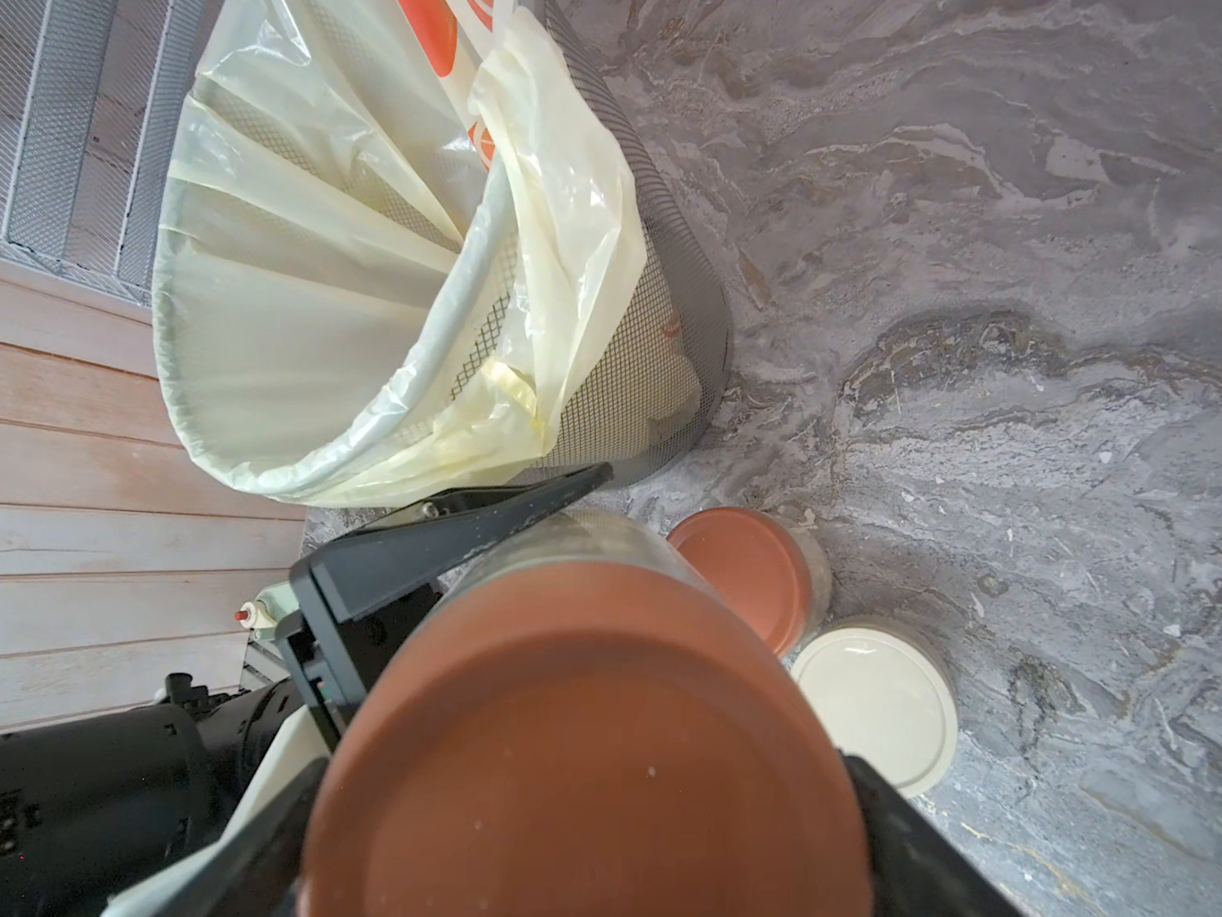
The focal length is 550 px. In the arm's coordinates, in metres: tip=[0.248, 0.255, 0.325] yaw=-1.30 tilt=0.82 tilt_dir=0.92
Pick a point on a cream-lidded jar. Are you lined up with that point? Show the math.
Cream-lidded jar: at (873, 704)
Where the gripper would land, going straight down: (593, 790)
Gap right in the image ~ 0.018 m
Gap up in the image ~ -0.027 m (measured in the arm's xy plane; from this camera angle, the point appears above the landing spot)
Image right, in the arm's axes = (cos(yaw), sin(yaw)) = (cos(-1.30), sin(-1.30)) = (0.267, -0.964)
Image up, in the arm's axes = (-sin(yaw), cos(yaw)) = (0.964, 0.267)
Move = gap right * image right + gap up * image up = 0.018 * (0.267, -0.964) + (-0.027) * (0.964, 0.267) = (-0.021, -0.025) m
Target = tip + move = (0.248, 0.255) + (-0.021, -0.025) = (0.227, 0.230) m
Length of the move = sqrt((-0.021)**2 + (-0.025)**2) = 0.033 m
Lined up (within 0.02 m)? 0.033 >= 0.02, so no
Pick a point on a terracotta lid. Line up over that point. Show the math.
Terracotta lid: at (583, 776)
Where the gripper would land, going straight down: (593, 790)
Gap right in the image ~ 0.013 m
Gap up in the image ~ 0.011 m
Image right, in the arm's axes = (cos(yaw), sin(yaw)) = (cos(-1.30), sin(-1.30)) = (0.267, -0.964)
Image up, in the arm's axes = (-sin(yaw), cos(yaw)) = (0.964, 0.267)
Move = gap right * image right + gap up * image up = 0.013 * (0.267, -0.964) + 0.011 * (0.964, 0.267) = (0.014, -0.010) m
Target = tip + move = (0.248, 0.255) + (0.014, -0.010) = (0.262, 0.245) m
Length of the move = sqrt(0.014**2 + (-0.010)**2) = 0.017 m
Lined up already (within 0.02 m)? 0.017 < 0.02, so yes
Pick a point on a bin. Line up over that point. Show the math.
Bin: at (677, 393)
Where the gripper would land, going straight down: (593, 790)
Gap right in the image ~ -0.096 m (measured in the arm's xy plane; from this camera angle, the point appears right of the landing spot)
Gap up in the image ~ 0.149 m
Image right, in the arm's axes = (cos(yaw), sin(yaw)) = (cos(-1.30), sin(-1.30)) = (0.267, -0.964)
Image up, in the arm's axes = (-sin(yaw), cos(yaw)) = (0.964, 0.267)
Move = gap right * image right + gap up * image up = -0.096 * (0.267, -0.964) + 0.149 * (0.964, 0.267) = (0.118, 0.132) m
Target = tip + move = (0.248, 0.255) + (0.118, 0.132) = (0.366, 0.387) m
Length of the move = sqrt(0.118**2 + 0.132**2) = 0.177 m
Lined up already (within 0.02 m)? 0.177 >= 0.02, so no
